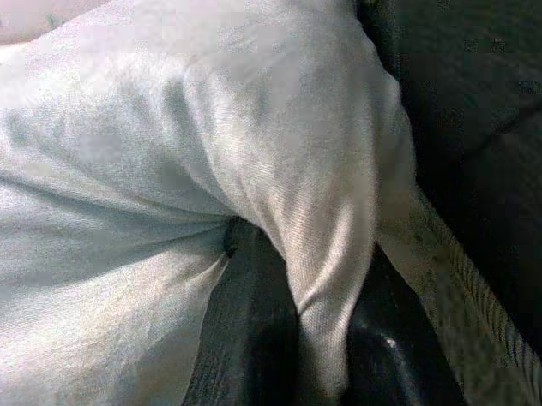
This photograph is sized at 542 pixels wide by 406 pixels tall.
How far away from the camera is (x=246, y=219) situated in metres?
0.076

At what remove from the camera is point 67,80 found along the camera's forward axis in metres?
0.079

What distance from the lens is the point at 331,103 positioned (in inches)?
2.68

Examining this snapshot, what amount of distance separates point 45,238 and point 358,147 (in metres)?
0.082

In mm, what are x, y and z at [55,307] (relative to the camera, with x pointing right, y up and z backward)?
(-55, -27, -90)

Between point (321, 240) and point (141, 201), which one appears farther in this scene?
point (141, 201)

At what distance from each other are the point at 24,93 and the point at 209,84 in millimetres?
49

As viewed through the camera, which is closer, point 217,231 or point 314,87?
point 314,87

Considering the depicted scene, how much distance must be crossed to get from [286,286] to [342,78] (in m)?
0.044

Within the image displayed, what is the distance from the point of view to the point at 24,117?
0.080m

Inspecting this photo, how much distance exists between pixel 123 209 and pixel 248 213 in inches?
1.42

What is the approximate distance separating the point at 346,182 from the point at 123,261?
65 mm

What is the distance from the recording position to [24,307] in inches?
3.59

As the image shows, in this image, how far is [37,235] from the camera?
0.092 metres

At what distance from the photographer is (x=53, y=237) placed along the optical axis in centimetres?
9.2

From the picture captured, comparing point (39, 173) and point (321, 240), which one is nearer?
point (321, 240)

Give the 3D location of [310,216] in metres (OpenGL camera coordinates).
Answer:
(0.007, -0.002, -0.061)

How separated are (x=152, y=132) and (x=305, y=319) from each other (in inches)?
1.84

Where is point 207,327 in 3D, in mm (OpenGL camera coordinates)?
(-11, -22, -62)

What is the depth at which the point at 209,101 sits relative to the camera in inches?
2.58

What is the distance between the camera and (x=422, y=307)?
0.060m
